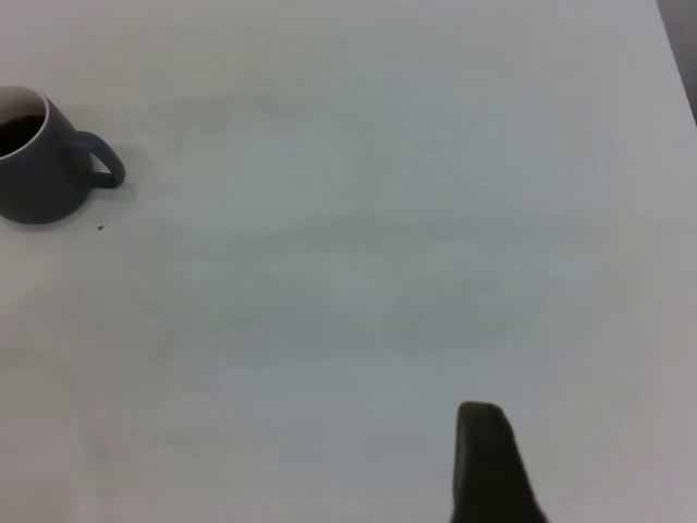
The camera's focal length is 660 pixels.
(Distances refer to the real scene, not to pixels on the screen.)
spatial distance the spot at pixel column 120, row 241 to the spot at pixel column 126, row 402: 14.7 centimeters
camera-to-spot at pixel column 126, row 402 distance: 49.6 centimeters
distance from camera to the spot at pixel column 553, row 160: 59.8 centimeters
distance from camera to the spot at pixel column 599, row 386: 49.1 centimeters
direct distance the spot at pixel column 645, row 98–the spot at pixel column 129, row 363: 52.1 centimeters
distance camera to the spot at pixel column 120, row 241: 57.1 centimeters
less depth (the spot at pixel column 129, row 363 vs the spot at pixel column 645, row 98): the spot at pixel column 129, row 363
